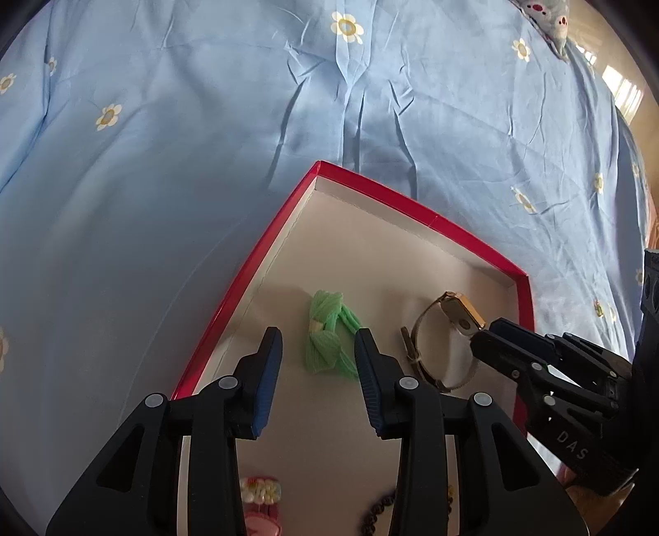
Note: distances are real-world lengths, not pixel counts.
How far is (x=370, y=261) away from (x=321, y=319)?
62 millimetres

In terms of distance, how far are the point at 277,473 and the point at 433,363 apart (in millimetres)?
113

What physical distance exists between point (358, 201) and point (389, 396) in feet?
0.477

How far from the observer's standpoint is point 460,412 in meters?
0.064

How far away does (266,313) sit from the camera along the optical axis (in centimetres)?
13.8

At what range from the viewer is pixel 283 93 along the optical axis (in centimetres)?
23.5

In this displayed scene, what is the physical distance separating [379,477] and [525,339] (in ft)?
0.398

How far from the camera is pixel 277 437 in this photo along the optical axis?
4.22 inches

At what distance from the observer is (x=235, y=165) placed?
0.211 meters

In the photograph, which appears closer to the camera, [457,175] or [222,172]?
[222,172]

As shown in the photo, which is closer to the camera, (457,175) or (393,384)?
(393,384)

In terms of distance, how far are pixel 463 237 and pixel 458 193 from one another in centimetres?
7.6

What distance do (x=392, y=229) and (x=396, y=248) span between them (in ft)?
0.055

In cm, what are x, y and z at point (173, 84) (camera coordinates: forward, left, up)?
(21.4, 18.1, 23.3)

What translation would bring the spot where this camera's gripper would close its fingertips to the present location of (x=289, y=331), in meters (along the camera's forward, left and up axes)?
(0.005, 0.015, 0.002)

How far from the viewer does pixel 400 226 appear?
18.8 cm

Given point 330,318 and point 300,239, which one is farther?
point 300,239

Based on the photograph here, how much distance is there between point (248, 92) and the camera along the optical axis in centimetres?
23.0

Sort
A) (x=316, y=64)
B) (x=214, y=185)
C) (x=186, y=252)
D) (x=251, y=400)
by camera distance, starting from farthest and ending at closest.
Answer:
(x=316, y=64) → (x=214, y=185) → (x=186, y=252) → (x=251, y=400)

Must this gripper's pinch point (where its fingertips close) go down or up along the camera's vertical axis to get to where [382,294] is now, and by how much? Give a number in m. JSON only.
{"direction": "up", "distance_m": 0.020}

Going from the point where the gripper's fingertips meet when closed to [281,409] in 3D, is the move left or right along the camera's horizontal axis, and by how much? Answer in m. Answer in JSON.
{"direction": "left", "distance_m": 0.018}

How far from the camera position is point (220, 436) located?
5.3 cm

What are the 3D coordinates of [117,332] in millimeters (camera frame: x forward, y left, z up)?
(114, 120, -37)

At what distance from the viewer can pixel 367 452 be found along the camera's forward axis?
11.0 centimetres

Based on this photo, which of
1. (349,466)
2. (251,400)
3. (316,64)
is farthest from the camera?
(316,64)

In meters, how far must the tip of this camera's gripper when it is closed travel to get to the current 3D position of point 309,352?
0.009

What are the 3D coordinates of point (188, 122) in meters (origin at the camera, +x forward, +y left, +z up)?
(0.223, 0.146, 0.167)
